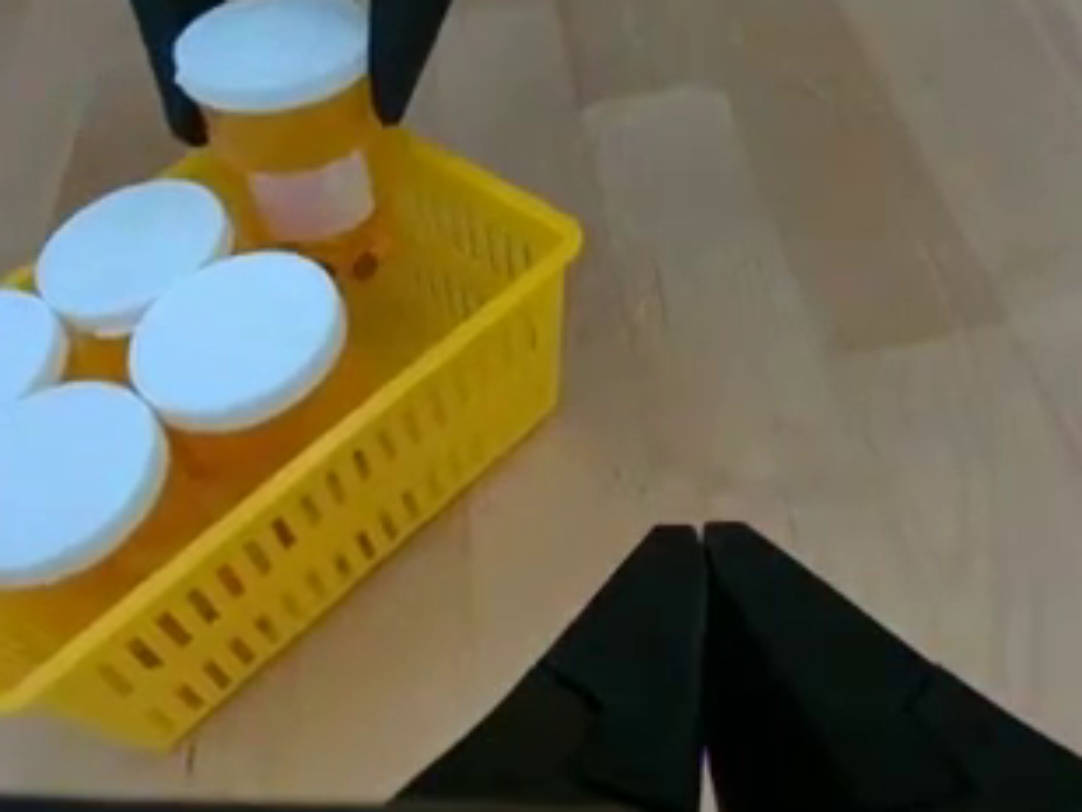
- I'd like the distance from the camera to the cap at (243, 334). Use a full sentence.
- In this image, the depth of the cap at (243, 334) is roughly 22 cm.
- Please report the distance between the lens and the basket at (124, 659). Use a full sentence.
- From the lens, the basket at (124, 659) is about 20 cm away.
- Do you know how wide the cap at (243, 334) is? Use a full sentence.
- For the cap at (243, 334), the width is 4 cm.
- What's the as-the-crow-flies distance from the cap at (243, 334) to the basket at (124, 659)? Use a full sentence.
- The actual distance between the cap at (243, 334) and the basket at (124, 659) is close to 6 cm.
